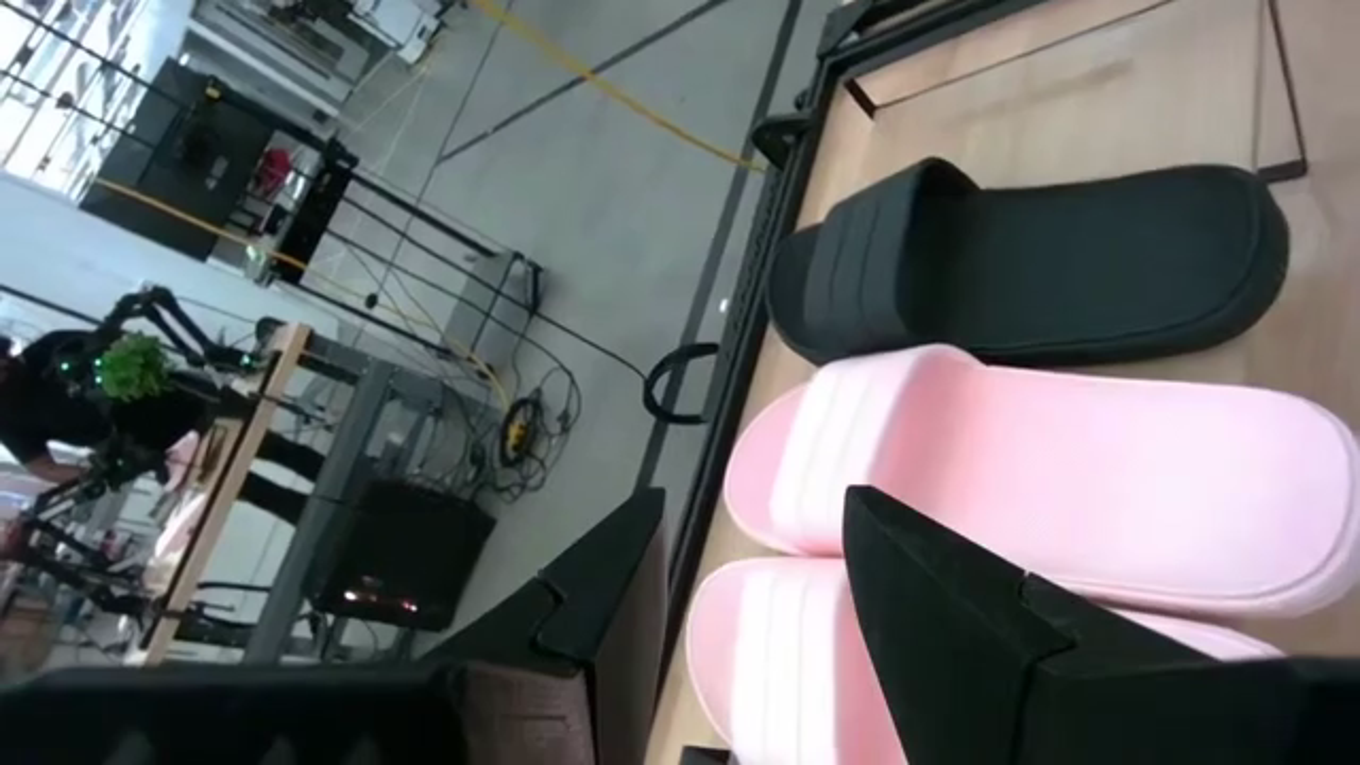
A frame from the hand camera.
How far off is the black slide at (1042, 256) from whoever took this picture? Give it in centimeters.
about 29.9 cm
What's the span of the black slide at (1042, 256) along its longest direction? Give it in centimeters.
about 23.8 cm
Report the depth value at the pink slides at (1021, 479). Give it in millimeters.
about 263 mm
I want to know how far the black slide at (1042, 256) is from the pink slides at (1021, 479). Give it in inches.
about 4.1 in
